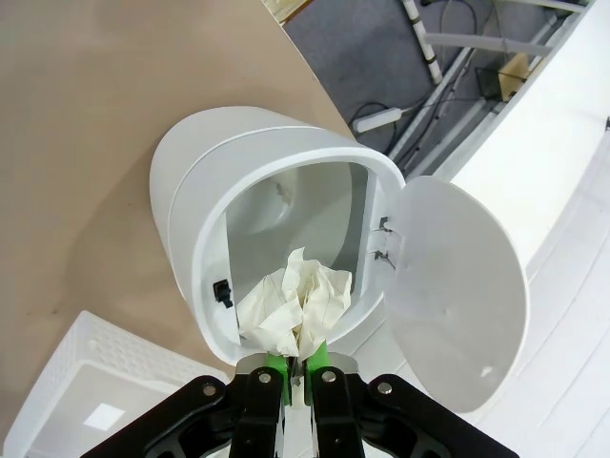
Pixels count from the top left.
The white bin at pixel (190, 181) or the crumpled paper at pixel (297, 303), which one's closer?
crumpled paper

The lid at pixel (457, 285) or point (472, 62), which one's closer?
lid at pixel (457, 285)

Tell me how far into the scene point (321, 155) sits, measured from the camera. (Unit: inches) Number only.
6.0

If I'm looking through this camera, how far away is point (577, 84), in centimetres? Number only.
59.6

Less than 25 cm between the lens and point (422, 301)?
yes

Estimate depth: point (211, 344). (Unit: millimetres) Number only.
166

